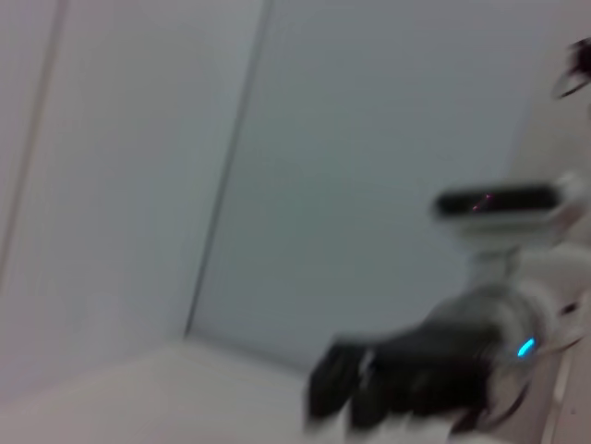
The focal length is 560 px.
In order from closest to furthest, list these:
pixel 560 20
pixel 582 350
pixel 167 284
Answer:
pixel 167 284 → pixel 560 20 → pixel 582 350

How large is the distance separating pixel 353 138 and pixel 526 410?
4.161ft

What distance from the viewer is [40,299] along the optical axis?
0.53 meters

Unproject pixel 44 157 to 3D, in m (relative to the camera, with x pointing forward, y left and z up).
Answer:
(0.490, 0.211, 0.058)

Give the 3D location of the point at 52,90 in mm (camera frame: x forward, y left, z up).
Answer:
(479, 200, 113)

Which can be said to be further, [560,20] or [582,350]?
[582,350]

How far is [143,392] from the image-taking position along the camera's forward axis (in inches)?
24.88

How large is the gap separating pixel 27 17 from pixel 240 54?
0.42 meters

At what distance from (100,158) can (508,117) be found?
1.768 feet

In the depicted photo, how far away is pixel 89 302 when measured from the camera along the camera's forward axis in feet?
1.99

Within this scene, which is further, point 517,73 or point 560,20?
point 560,20

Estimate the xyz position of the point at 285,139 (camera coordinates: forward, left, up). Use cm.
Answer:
(84.3, 0.5, 12.8)

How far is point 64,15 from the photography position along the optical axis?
1.542ft

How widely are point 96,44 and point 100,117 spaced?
67 mm

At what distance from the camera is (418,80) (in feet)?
2.62

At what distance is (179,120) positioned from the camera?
2.288 feet

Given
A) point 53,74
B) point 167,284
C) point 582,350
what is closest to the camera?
point 53,74

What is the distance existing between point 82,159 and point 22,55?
0.400ft

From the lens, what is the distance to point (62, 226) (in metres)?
0.53

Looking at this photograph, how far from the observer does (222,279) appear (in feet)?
2.81

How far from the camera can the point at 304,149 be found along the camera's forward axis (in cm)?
83.6

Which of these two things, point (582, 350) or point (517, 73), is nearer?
point (517, 73)

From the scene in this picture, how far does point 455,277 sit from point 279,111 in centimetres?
35.3
